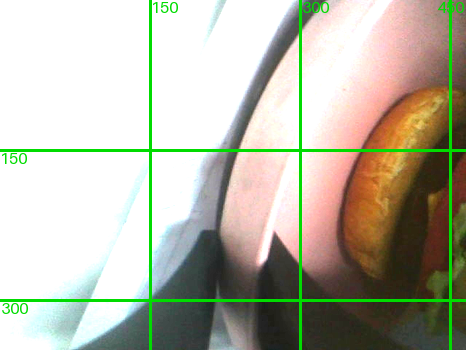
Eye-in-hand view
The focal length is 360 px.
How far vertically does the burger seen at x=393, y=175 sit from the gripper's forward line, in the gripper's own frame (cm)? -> up 0.5 cm
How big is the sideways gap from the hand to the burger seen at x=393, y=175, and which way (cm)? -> right 7.5 cm
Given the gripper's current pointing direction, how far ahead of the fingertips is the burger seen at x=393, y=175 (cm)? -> approximately 5.3 cm
